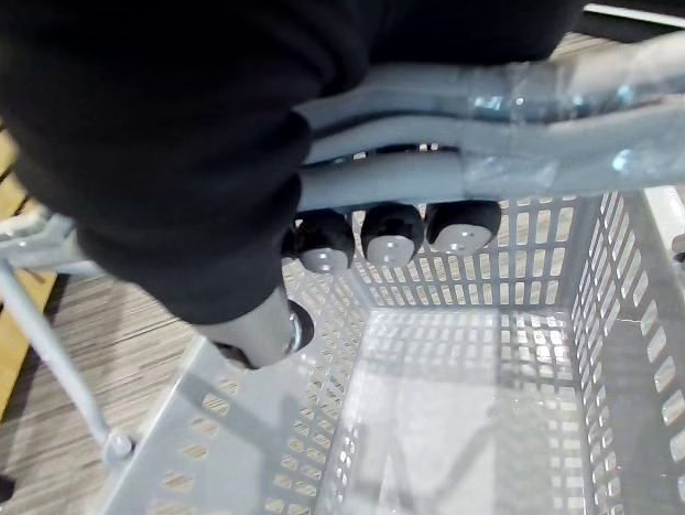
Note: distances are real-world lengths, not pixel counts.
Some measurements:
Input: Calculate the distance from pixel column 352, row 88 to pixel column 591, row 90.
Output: about 1.9 inches
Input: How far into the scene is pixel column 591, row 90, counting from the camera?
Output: about 2.7 inches
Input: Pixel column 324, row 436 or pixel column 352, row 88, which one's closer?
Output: pixel column 352, row 88
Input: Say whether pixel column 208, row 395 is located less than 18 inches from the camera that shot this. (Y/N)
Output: Y
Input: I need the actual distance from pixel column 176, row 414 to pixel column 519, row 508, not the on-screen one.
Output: about 11.4 inches
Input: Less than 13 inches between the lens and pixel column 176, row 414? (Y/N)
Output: Y
